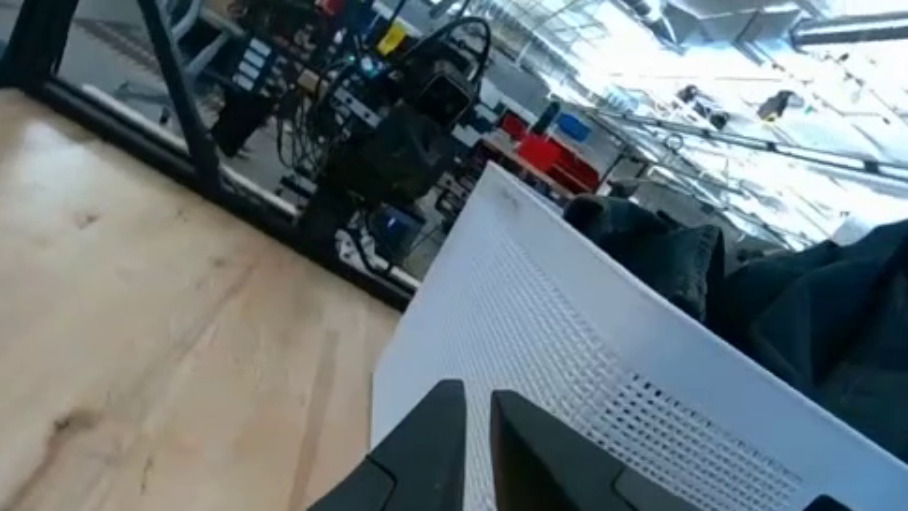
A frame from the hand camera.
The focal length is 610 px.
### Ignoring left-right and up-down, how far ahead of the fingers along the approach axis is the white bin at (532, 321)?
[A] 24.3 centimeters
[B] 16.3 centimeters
[B] 16.3 centimeters

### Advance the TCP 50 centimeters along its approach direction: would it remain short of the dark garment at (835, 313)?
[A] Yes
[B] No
[B] No

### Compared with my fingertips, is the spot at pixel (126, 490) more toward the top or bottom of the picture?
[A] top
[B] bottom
[B] bottom

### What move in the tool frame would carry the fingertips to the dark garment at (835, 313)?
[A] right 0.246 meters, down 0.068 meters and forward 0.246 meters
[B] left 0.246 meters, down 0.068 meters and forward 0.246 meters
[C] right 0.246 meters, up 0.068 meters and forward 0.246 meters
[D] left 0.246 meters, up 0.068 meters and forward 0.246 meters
[A] right 0.246 meters, down 0.068 meters and forward 0.246 meters

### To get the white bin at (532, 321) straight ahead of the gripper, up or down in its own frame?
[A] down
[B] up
[A] down

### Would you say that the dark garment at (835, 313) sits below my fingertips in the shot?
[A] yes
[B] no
[B] no

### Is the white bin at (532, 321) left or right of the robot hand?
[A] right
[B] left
[A] right

